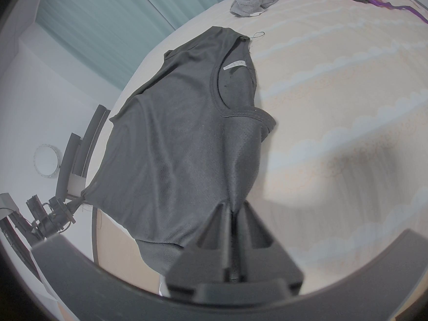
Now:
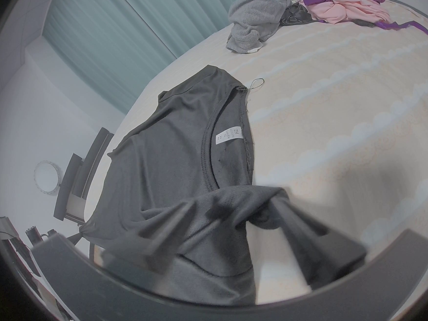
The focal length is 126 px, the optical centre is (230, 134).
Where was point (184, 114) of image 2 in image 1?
[190, 65]
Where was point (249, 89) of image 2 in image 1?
[251, 39]
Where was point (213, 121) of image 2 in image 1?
[220, 62]
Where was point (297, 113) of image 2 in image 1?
[291, 51]
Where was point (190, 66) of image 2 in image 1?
[193, 32]
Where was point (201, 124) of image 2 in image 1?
[208, 67]
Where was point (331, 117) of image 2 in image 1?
[318, 52]
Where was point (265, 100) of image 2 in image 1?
[265, 45]
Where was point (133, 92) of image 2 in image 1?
[130, 67]
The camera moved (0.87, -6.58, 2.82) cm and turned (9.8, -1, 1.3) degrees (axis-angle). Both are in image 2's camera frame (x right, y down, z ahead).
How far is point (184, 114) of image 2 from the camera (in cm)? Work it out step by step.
Same point in image 1: (190, 65)
Lens distortion: too large to triangulate
Depth by eye ≈ 24.9 cm
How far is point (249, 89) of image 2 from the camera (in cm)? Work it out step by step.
Same point in image 1: (251, 39)
Lens distortion: too large to triangulate
Depth by eye ≈ 19.3 cm
